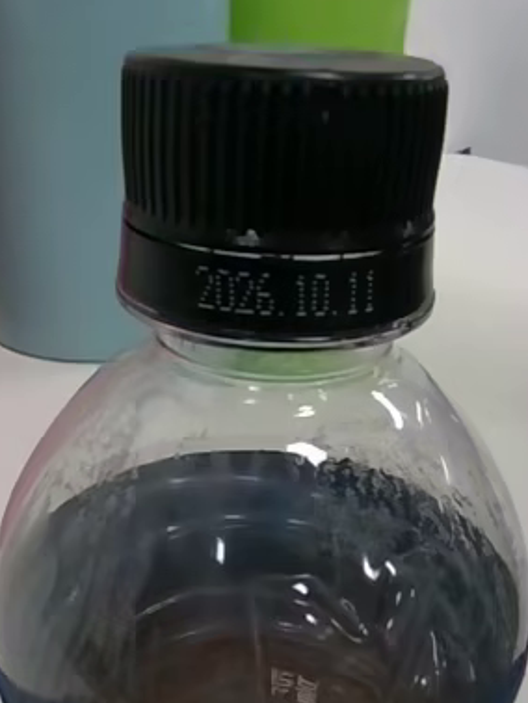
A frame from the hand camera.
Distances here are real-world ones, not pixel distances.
Input: How far is the point at 54,157 to the point at 51,320? No need to be exact.
Output: 91 mm
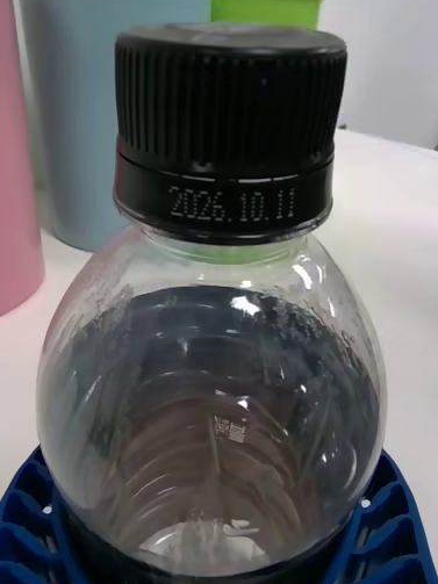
Input: How far is the point at 424,24 to the point at 58,175? No need to be exact.
Output: 1054 mm
